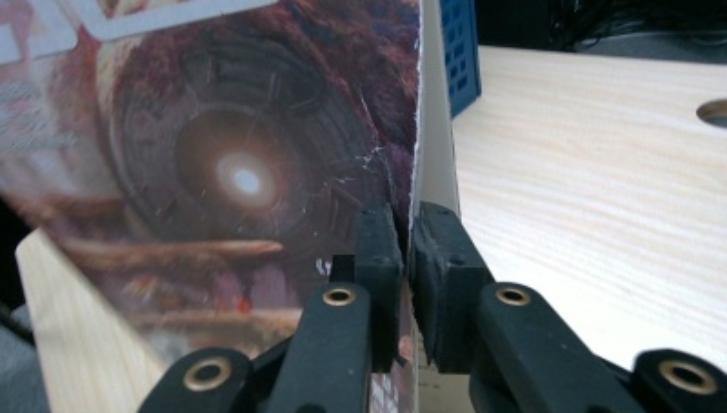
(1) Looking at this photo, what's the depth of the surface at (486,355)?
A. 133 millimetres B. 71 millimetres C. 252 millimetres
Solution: B. 71 millimetres
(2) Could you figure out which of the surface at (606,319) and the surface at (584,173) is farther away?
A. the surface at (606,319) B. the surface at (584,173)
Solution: B. the surface at (584,173)
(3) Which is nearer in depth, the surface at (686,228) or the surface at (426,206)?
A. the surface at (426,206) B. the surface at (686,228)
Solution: A. the surface at (426,206)
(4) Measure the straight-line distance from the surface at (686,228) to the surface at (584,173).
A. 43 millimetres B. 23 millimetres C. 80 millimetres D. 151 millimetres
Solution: C. 80 millimetres
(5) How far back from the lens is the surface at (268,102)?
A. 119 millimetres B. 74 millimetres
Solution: A. 119 millimetres
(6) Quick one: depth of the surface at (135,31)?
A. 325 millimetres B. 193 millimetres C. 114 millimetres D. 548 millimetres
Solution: C. 114 millimetres
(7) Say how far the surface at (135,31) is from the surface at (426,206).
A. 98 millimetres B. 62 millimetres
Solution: A. 98 millimetres
